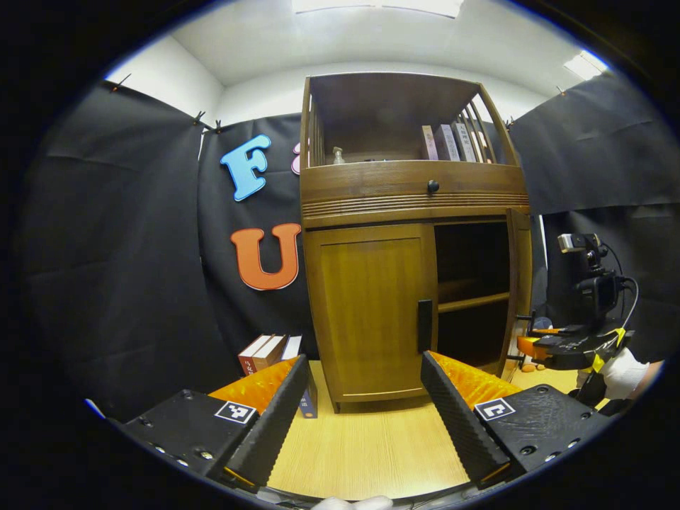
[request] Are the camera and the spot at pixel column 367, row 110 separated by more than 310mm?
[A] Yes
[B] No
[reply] [A]
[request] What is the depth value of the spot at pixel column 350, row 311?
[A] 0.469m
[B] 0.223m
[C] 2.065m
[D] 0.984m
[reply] [A]
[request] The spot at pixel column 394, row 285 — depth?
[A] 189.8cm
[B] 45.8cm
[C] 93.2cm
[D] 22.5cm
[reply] [B]
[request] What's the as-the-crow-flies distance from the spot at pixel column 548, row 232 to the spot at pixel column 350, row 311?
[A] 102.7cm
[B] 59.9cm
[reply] [A]
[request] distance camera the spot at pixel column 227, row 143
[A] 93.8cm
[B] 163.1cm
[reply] [A]
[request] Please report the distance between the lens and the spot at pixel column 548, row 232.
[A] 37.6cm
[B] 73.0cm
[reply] [B]
